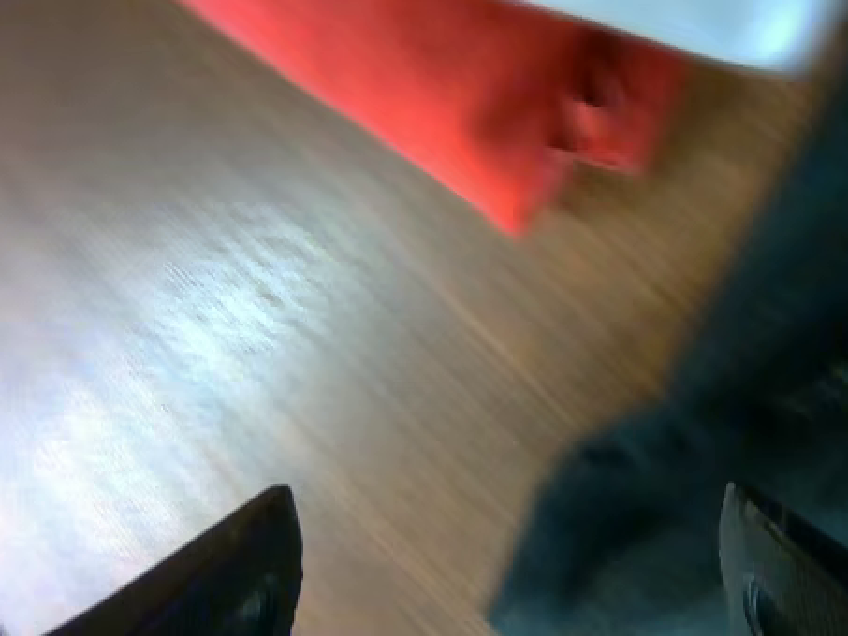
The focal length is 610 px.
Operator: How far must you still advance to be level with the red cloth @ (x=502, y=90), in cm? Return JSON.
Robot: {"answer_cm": 5}
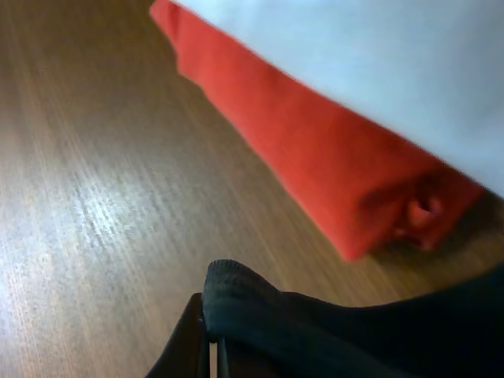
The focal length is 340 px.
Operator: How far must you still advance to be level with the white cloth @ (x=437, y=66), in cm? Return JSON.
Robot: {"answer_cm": 2}
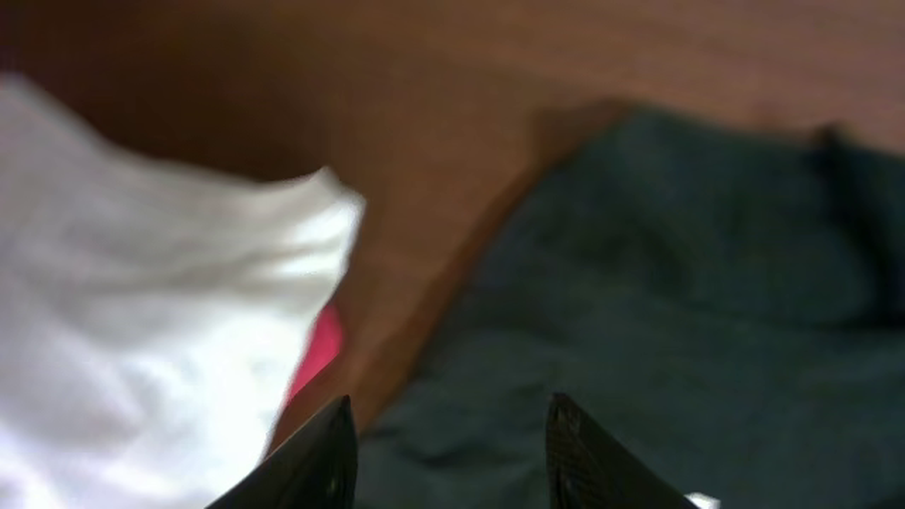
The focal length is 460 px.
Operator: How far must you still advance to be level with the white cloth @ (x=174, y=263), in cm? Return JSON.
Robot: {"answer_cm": 8}
